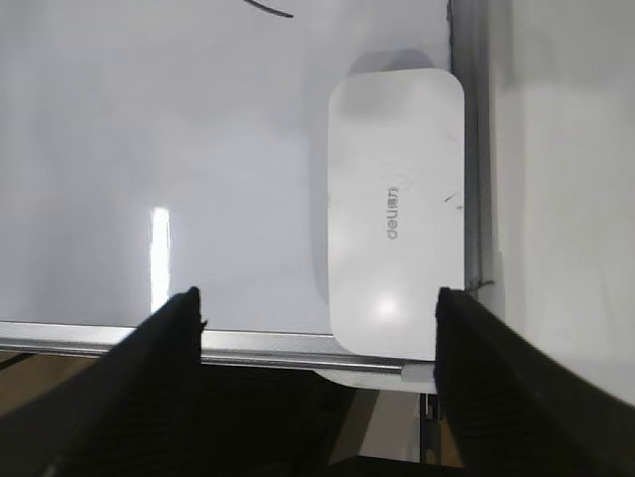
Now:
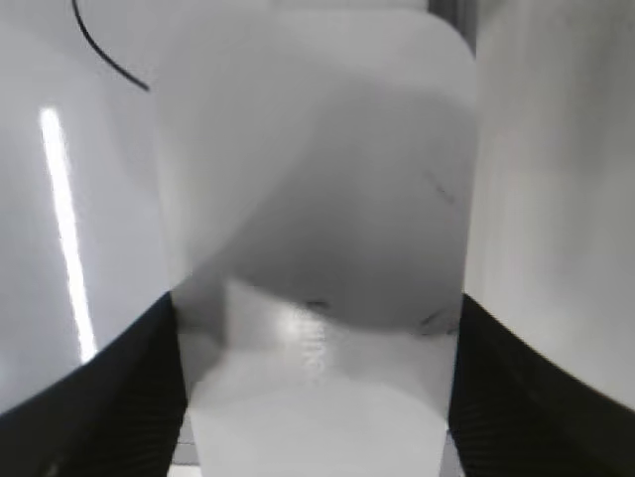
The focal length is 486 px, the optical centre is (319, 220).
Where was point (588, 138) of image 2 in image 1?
[601, 23]
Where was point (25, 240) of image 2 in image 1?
[140, 132]
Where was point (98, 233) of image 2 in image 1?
[194, 123]
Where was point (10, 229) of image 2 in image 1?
[131, 122]
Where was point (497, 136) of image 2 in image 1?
[519, 26]
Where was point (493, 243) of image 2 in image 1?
[523, 126]
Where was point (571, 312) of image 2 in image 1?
[606, 195]
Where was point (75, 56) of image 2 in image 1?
out of view
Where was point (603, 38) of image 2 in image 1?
out of view
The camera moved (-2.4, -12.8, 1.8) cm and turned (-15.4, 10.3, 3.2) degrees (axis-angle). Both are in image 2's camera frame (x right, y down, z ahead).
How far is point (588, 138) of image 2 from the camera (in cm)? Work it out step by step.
Match in image 1: (601, 23)
Lens distortion: small
Corrected for the turn = (601, 23) rotated by (15.4, -10.3, -3.2) degrees = (513, -140)
Disparity in y = -140 − 138 = -278 px
Pixels from centre = -140 − 220 = -360 px
Depth = (focal length × move down − pixels from centre × move ahead) / disparity = (486 × (-12.8) − (-360) × 1.8) / (-278) = (-6220.8 − (-648)) / (-278) = -5572.8 / (-278) = 20.0 cm
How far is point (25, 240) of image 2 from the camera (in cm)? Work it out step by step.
Match in image 1: (140, 132)
Lens distortion: small
Corrected for the turn = (140, 132) rotated by (15.4, -10.3, -3.2) degrees = (-1, -15)
Disparity in y = -15 − 240 = -255 px
Pixels from centre = -15 − 220 = -235 px
Depth = (focal length × move down − pixels from centre × move ahead) / disparity = (486 × (-12.8) − (-235) × 1.8) / (-255) = (-6220.8 − (-423)) / (-255) = -5797.8 / (-255) = 22.7 cm
